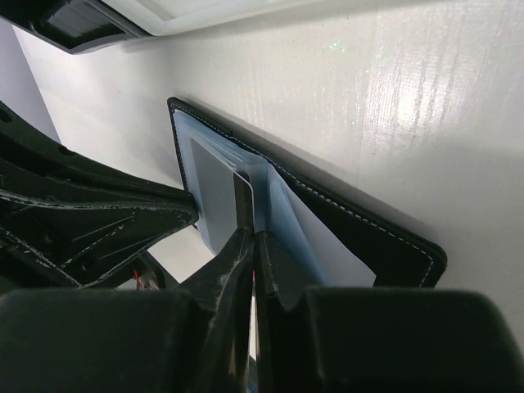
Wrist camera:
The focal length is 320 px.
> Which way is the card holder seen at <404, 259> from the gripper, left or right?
right
